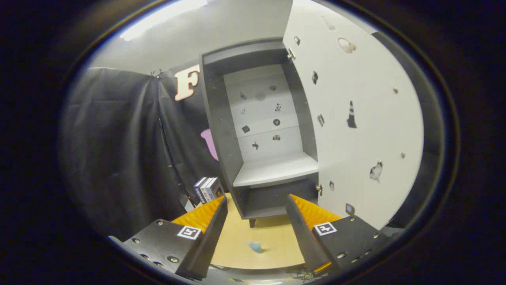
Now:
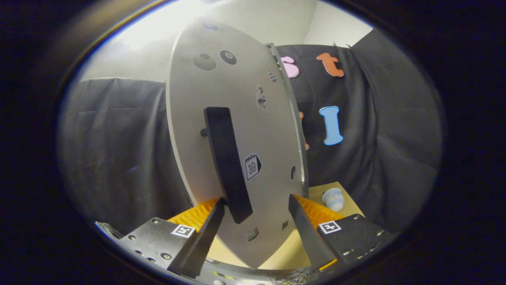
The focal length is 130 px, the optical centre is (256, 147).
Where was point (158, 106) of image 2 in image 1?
[143, 99]
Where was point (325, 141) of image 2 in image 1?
hidden
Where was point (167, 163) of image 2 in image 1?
[154, 165]
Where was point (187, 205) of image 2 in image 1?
[181, 211]
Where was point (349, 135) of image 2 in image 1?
hidden
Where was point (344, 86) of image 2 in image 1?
hidden
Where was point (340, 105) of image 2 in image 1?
hidden
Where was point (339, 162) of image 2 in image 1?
hidden
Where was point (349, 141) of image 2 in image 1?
hidden
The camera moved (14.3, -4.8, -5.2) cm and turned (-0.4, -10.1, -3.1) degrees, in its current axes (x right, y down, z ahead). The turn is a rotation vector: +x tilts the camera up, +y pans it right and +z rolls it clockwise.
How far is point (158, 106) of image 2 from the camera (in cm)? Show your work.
Same point in image 1: (143, 99)
Lens distortion: too large to triangulate
Depth by eye ≈ 85.9 cm
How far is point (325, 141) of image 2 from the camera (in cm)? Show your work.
Same point in image 1: hidden, so can't triangulate
Depth by eye ≈ 85.4 cm
